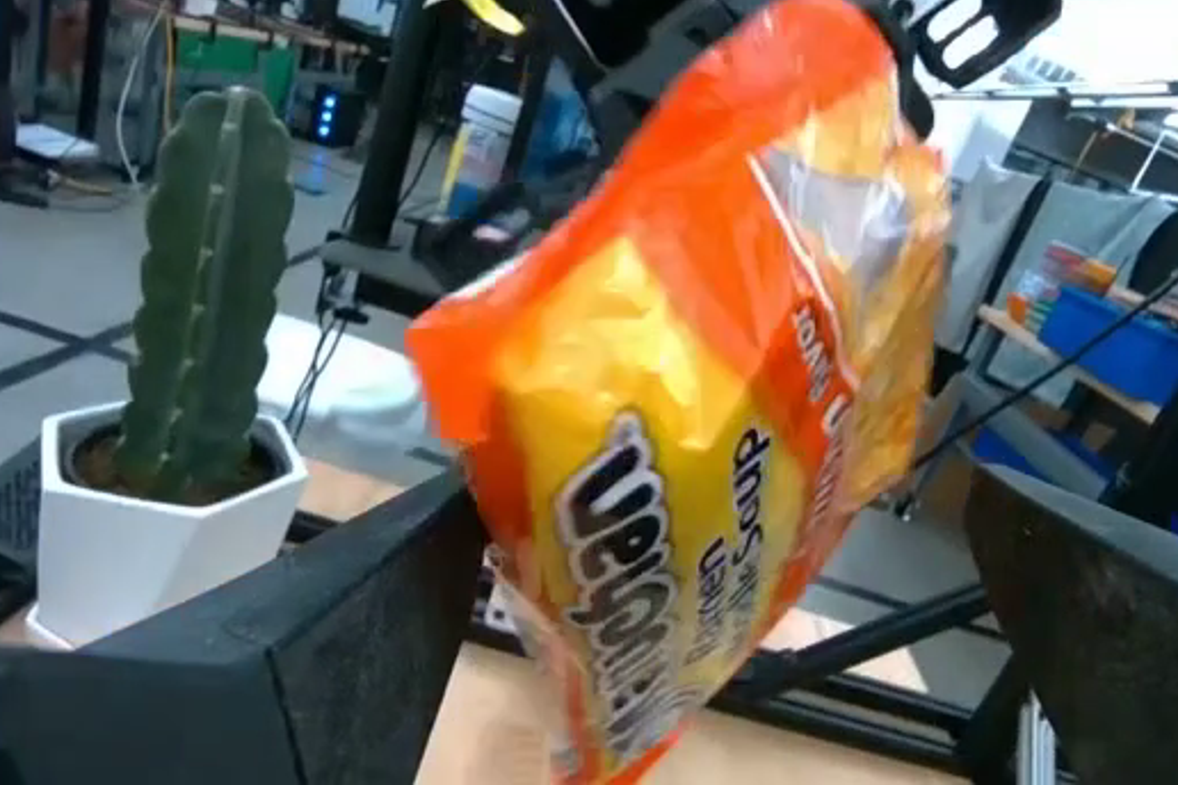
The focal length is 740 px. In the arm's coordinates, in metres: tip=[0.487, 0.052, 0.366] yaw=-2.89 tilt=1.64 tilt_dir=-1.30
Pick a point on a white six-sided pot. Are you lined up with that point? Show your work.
White six-sided pot: at (135, 555)
Going straight down, the gripper lands at: (669, 676)
Error right in the picture ≈ -0.236 m
Error up in the picture ≈ 0.257 m
Picture right, in the arm's axes = (cos(yaw), sin(yaw)) = (cos(-2.89), sin(-2.89)) = (-0.969, -0.249)
Picture up, in the arm's axes = (-sin(yaw), cos(yaw)) = (0.249, -0.969)
Move = error right × picture right + error up × picture up = -0.236 × (-0.969, -0.249) + 0.257 × (0.249, -0.969) = (0.293, -0.190) m
Target = tip + move = (0.487, 0.052) + (0.293, -0.190) = (0.780, -0.138) m
Distance to move = √(0.293² + (-0.190)²) = 0.349 m
Lined up (within 0.02 m)? 0.349 ≥ 0.02, so no
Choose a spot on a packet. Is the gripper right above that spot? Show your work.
Packet: at (676, 370)
Going straight down, the gripper lands at: (669, 676)
Error right in the picture ≈ -0.017 m
Error up in the picture ≈ -0.022 m, ignoring height (the point only appears above the landing spot because of the viewpoint)
Picture right, in the arm's axes = (cos(yaw), sin(yaw)) = (cos(-2.89), sin(-2.89)) = (-0.969, -0.249)
Picture up, in the arm's axes = (-sin(yaw), cos(yaw)) = (0.249, -0.969)
Move = error right × picture right + error up × picture up = -0.017 × (-0.969, -0.249) + (-0.022) × (0.249, -0.969) = (0.011, 0.026) m
Target = tip + move = (0.487, 0.052) + (0.011, 0.026) = (0.498, 0.078) m
Distance to move = √(0.011² + 0.026²) = 0.028 m
Lined up (within 0.02 m)? 0.028 ≥ 0.02, so no
